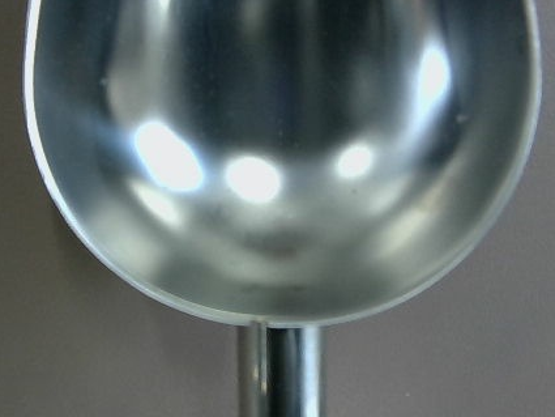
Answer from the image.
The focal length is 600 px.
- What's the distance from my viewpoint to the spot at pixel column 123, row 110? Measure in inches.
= 5.2
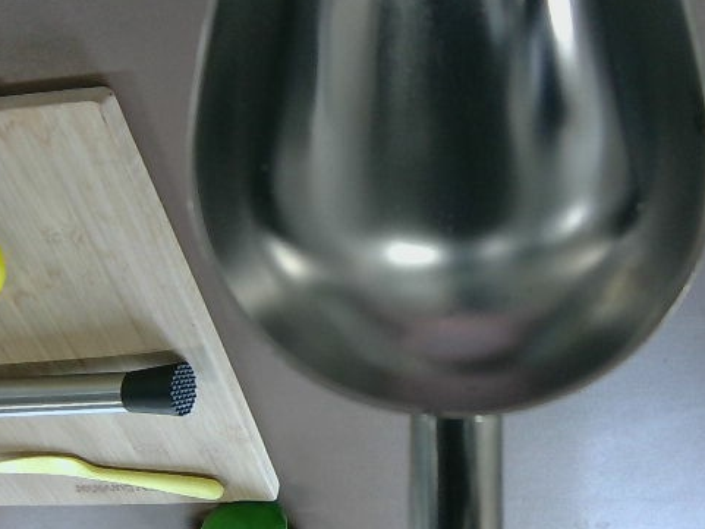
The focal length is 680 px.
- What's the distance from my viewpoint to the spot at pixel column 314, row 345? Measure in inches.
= 4.4
